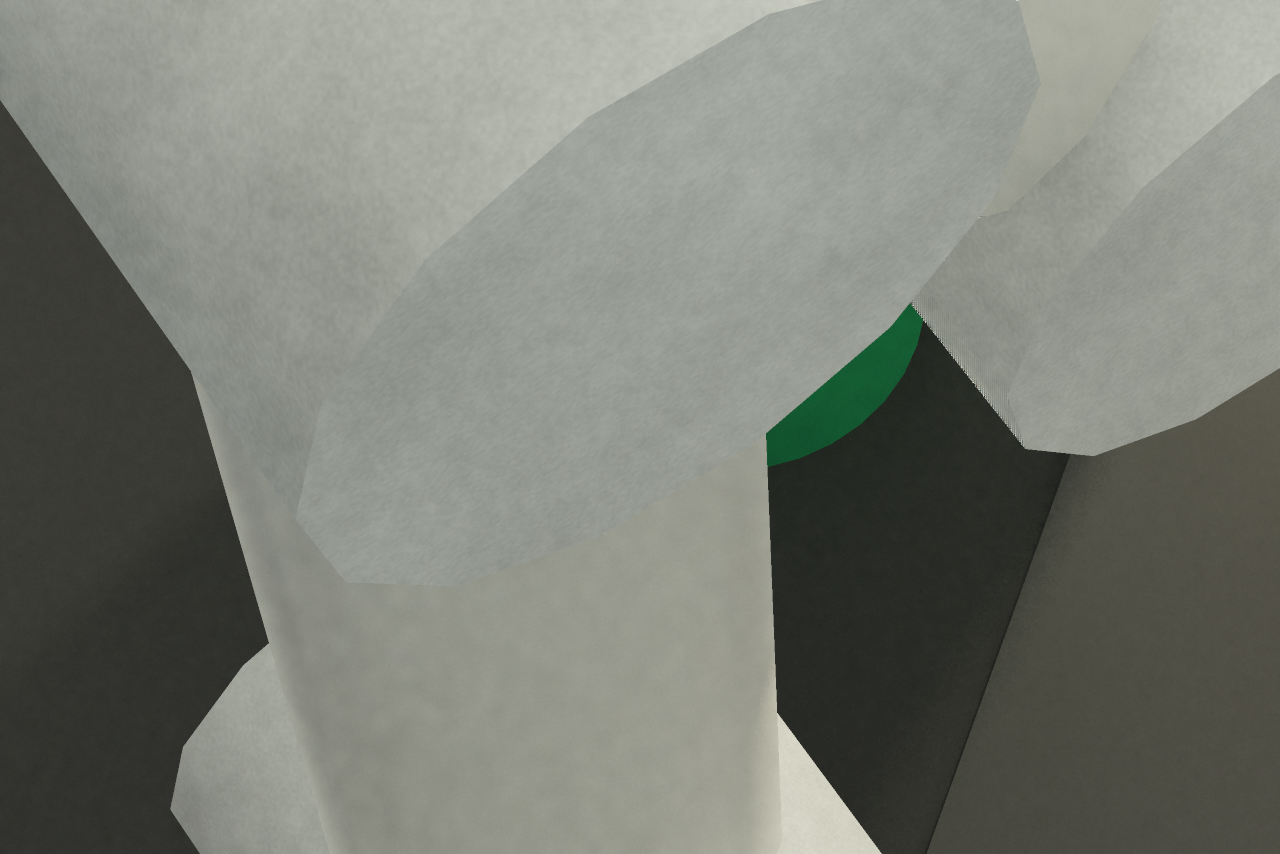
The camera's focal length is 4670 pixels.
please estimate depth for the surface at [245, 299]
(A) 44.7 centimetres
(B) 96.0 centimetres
(A) 44.7 centimetres
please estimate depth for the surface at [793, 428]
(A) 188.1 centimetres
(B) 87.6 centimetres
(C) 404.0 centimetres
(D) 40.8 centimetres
(B) 87.6 centimetres
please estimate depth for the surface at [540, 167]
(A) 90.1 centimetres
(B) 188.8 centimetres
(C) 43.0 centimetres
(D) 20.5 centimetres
(C) 43.0 centimetres
